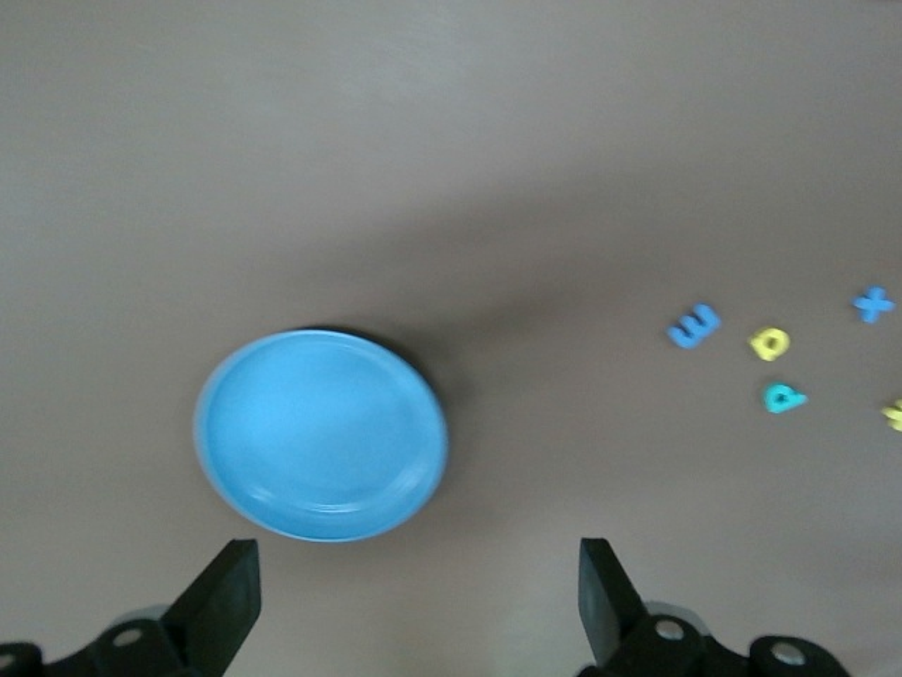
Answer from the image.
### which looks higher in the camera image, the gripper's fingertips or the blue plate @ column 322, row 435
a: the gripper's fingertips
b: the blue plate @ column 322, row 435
b

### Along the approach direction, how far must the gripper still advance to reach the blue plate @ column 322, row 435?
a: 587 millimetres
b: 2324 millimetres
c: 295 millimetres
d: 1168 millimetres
c

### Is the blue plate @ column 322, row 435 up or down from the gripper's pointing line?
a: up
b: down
b

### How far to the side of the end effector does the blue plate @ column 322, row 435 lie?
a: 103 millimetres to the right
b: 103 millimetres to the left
b

